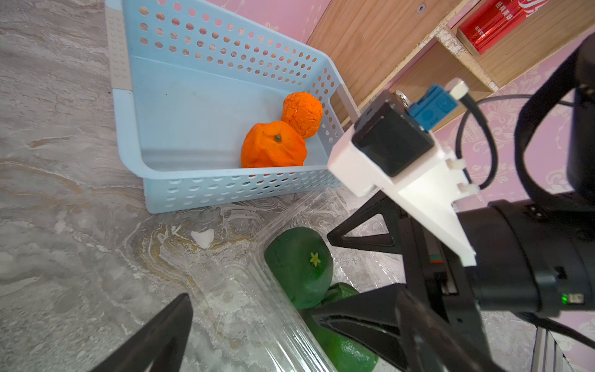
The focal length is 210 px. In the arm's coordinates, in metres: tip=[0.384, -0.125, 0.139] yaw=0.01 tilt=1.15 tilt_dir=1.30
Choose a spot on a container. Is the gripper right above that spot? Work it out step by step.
Container: pixel (251, 326)
Going straight down, the gripper lands at: (219, 317)
Gap right in the image ≈ 0.030 m
Gap up in the image ≈ -0.006 m
Image right, in the arm's axes = (cos(yaw), sin(yaw)) = (cos(0.01), sin(0.01)) = (1.000, 0.010)
Image up, in the arm's axes = (-sin(yaw), cos(yaw)) = (-0.010, 1.000)
Move = gap right × image right + gap up × image up = 0.030 × (1.000, 0.010) + (-0.006) × (-0.010, 1.000) = (0.030, -0.006) m
Goal = tip + move = (0.384, -0.125) + (0.030, -0.006) = (0.414, -0.131) m
Distance to move = √(0.030² + (-0.006)²) = 0.031 m
Lined up (within 0.02 m)? 0.031 ≥ 0.02, so no
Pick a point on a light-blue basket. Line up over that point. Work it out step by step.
Light-blue basket: pixel (205, 71)
Going straight down, the gripper lands at: (219, 317)
Gap right in the image ≈ -0.079 m
Gap up in the image ≈ 0.278 m
Image right, in the arm's axes = (cos(yaw), sin(yaw)) = (cos(0.01), sin(0.01)) = (1.000, 0.010)
Image up, in the arm's axes = (-sin(yaw), cos(yaw)) = (-0.010, 1.000)
Move = gap right × image right + gap up × image up = -0.079 × (1.000, 0.010) + 0.278 × (-0.010, 1.000) = (-0.082, 0.277) m
Goal = tip + move = (0.384, -0.125) + (-0.082, 0.277) = (0.302, 0.152) m
Distance to move = √((-0.082)² + 0.277²) = 0.289 m
Lined up to begin with (within 0.02 m)? 0.289 ≥ 0.02, so no
